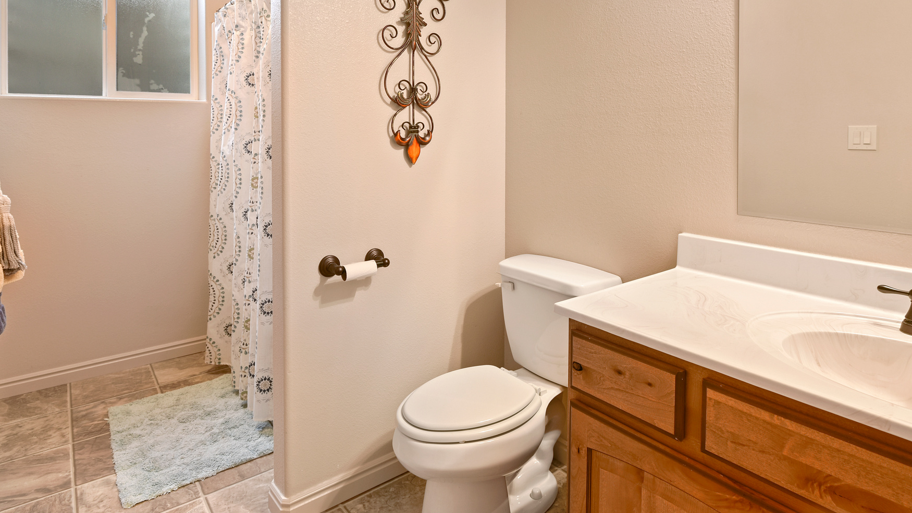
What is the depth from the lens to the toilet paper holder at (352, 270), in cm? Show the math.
Opposite edges: (318, 270), (389, 260)
Physical span across the view ≈ 22.9 cm
Span in the image = √((389 - 318)² + (270 - 260)²) = 72 px
Focal length ≈ 520 px
Distance from the camera = focal length × physical span / span in the image = 520 × 22.9 / 72 = 165.4 cm
